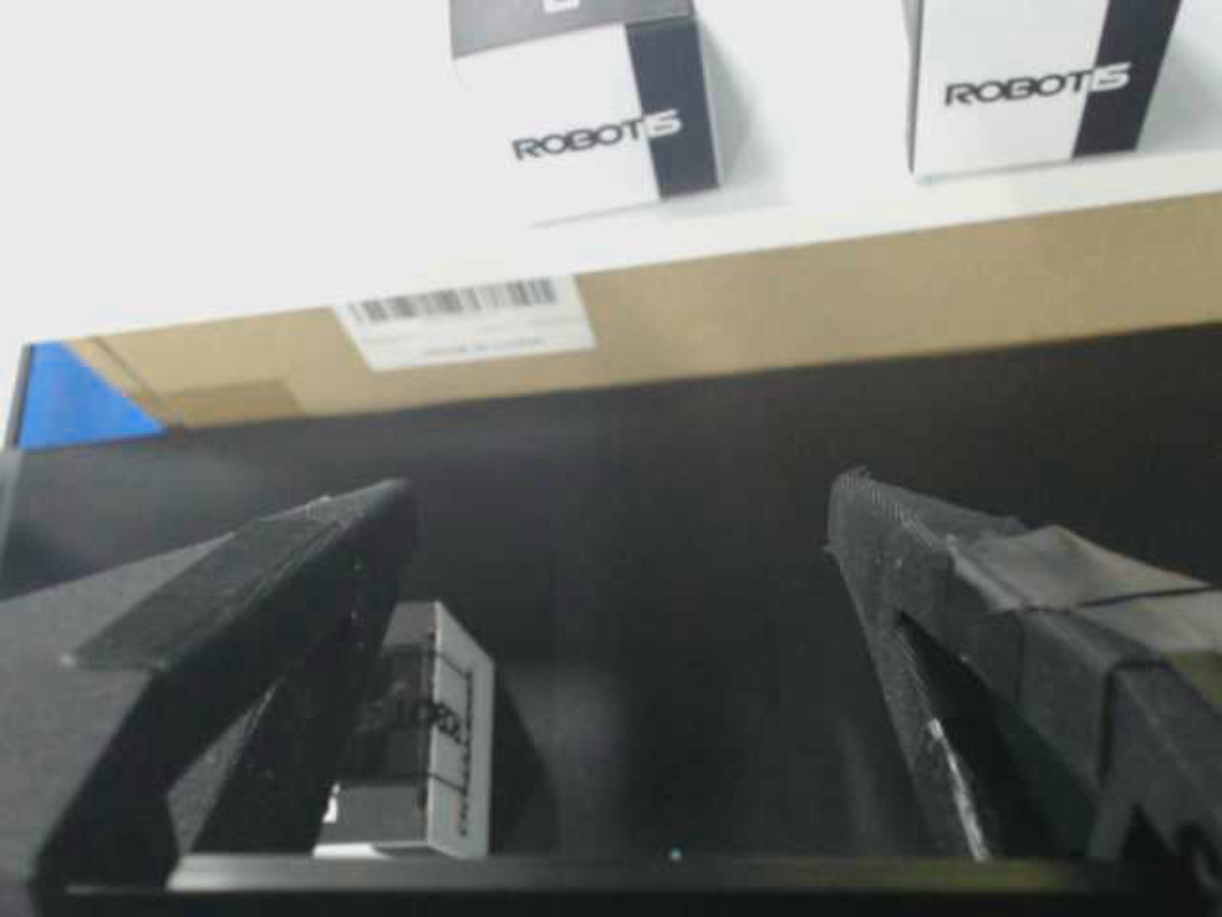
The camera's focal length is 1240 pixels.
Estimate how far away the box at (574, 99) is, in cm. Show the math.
Real size ≈ 4.6 cm
Edges: (477, 113), (706, 81)
Apparent size = sqrt((706 - 477)^2 + (113 - 81)^2) = 231 px
Distance from the camera = focal length * real size / apparent size = 1240 * 4.6 / 231 = 24.7 cm
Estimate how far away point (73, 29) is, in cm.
34.7
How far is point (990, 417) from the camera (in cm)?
36.4
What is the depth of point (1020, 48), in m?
0.237
